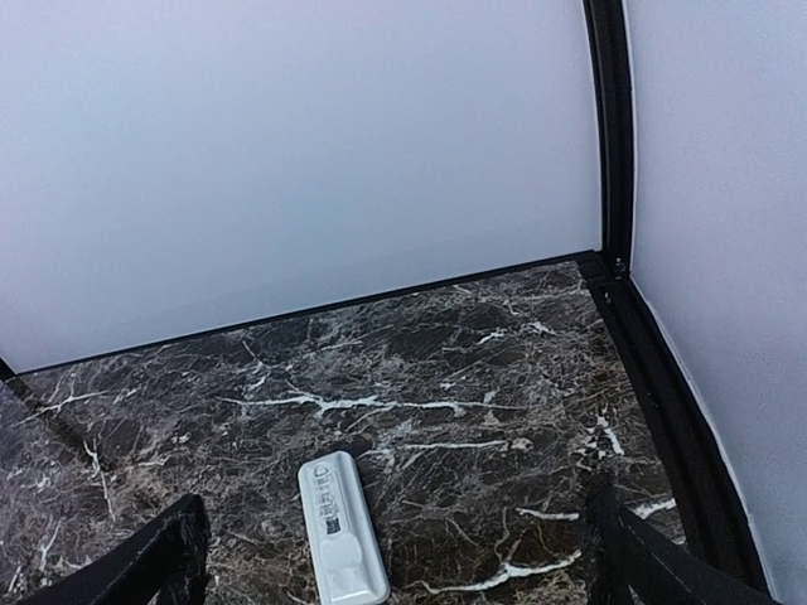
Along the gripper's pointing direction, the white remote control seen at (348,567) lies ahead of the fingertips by nine centimetres.
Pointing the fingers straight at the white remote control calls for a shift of three centimetres left and nineteen centimetres down.
